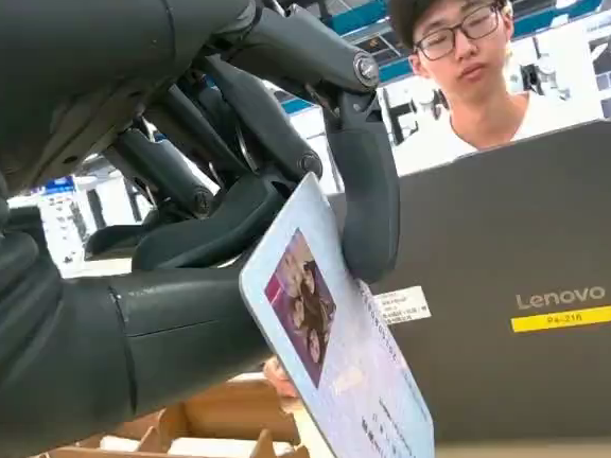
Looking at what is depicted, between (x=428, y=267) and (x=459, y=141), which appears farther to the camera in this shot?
(x=459, y=141)

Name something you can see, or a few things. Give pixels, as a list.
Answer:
- ID card (336, 347)

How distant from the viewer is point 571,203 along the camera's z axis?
0.944ft

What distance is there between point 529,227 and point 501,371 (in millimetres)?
120

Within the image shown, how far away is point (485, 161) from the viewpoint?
302 millimetres

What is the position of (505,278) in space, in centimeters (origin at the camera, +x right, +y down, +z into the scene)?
(14.6, 3.6, 32.0)

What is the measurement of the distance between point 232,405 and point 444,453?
190 millimetres

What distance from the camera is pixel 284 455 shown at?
0.913 feet

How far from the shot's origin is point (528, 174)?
0.962 ft

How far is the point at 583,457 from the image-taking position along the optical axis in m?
0.32

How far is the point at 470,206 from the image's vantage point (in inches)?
12.37

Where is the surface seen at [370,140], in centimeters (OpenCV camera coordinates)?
(2.0, -2.7, 13.6)

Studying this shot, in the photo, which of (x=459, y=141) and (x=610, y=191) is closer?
(x=610, y=191)

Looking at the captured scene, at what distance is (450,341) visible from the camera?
0.35 m

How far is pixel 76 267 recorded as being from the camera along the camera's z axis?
2.159 feet

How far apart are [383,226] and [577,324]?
25.4 centimetres

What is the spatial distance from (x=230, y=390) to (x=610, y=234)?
277 mm

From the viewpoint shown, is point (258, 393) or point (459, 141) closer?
point (258, 393)
